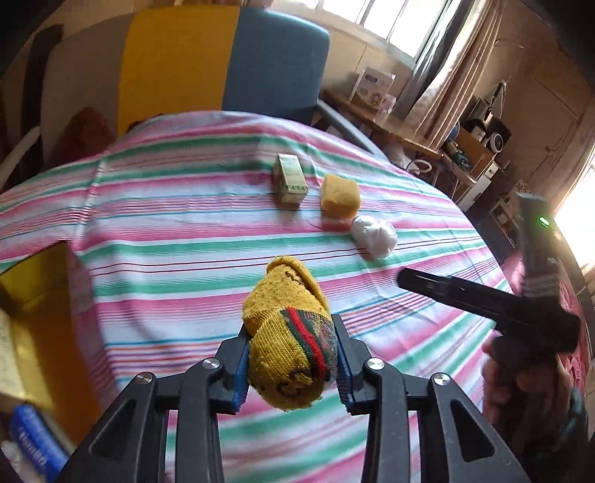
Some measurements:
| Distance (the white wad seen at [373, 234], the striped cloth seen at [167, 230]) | 0.256 metres |
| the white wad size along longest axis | 0.070 metres |
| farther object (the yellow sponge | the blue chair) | The blue chair |
